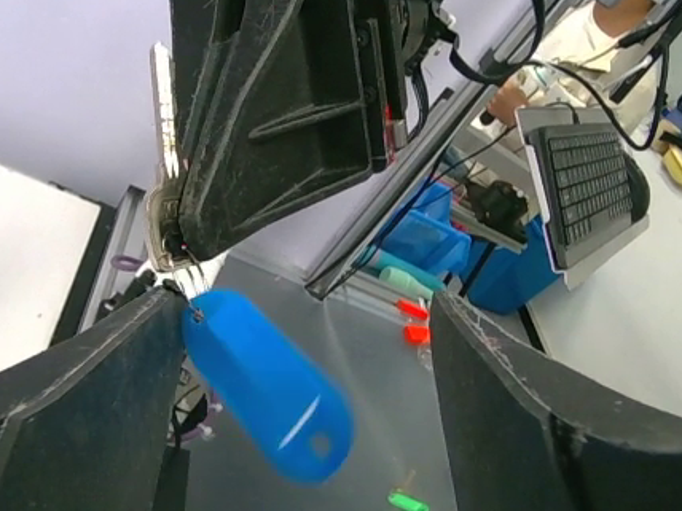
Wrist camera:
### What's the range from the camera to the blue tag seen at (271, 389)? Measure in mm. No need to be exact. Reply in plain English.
From where the picture was taken, the blue tag seen at (271, 389) is about 135 millimetres away.

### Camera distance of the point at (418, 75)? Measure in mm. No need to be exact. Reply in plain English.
The point at (418, 75) has a depth from the camera of 338 millimetres.

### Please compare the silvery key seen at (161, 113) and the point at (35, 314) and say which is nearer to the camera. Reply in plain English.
The nearer to the camera, of the silvery key seen at (161, 113) and the point at (35, 314), is the silvery key seen at (161, 113).

